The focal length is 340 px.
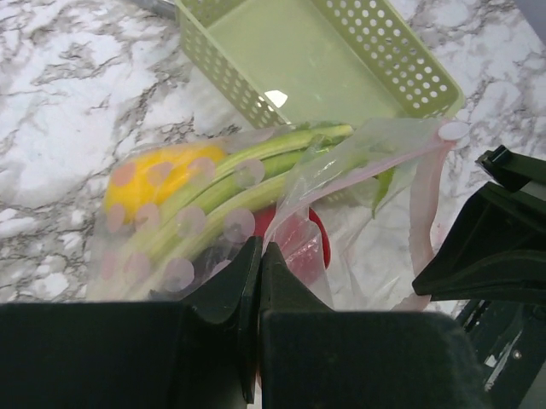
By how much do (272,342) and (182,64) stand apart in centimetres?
41.9

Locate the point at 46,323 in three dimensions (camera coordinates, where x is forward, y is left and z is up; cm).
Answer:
(3.2, 2.2, -1.1)

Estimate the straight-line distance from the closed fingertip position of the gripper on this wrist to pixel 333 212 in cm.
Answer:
28.3

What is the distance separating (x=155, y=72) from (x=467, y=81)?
0.464 m

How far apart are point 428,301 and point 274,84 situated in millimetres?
311

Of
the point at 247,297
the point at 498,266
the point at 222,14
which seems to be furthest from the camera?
the point at 222,14

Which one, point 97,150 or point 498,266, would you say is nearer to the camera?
point 498,266

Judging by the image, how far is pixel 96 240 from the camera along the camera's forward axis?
0.337 metres

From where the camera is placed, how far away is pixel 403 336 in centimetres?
3.2

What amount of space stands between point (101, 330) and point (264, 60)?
437mm

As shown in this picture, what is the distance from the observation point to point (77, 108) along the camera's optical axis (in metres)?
0.352

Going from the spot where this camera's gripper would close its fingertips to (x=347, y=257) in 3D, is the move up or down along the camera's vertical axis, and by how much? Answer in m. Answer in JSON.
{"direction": "down", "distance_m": 0.043}

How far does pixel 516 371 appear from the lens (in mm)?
464

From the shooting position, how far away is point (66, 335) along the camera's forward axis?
31mm

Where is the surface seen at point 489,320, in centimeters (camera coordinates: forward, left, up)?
(46.7, -30.2, -15.9)

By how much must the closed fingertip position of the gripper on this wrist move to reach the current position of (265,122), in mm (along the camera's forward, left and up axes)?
(220, 4, 114)

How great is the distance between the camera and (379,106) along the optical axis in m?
0.464

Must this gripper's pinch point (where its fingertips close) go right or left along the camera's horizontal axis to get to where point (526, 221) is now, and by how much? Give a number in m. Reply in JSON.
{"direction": "right", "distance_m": 0.129}

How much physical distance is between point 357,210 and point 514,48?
428 millimetres

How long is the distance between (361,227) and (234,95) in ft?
0.737

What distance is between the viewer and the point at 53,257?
0.326 metres

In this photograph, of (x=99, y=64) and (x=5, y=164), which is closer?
(x=5, y=164)

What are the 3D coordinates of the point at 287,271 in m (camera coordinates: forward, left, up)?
(0.104, -0.004, -0.020)

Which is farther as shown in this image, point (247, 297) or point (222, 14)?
point (222, 14)

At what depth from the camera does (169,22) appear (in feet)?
1.297

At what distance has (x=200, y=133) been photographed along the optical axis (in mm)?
387

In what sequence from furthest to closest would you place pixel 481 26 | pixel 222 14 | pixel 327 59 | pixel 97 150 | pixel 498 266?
1. pixel 481 26
2. pixel 327 59
3. pixel 222 14
4. pixel 97 150
5. pixel 498 266
